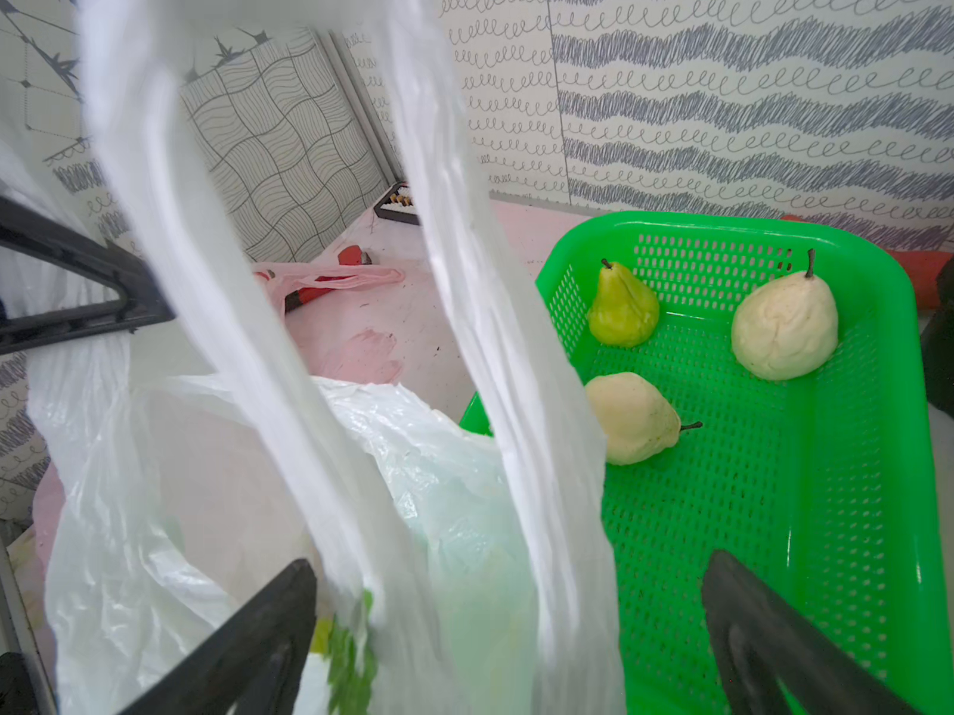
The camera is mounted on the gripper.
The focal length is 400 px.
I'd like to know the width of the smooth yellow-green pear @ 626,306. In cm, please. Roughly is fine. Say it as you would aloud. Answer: seven centimetres
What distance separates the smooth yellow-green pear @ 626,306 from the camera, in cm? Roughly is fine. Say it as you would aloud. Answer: thirty-seven centimetres
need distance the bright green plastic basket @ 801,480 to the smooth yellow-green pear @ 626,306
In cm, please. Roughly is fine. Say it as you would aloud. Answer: eighteen centimetres
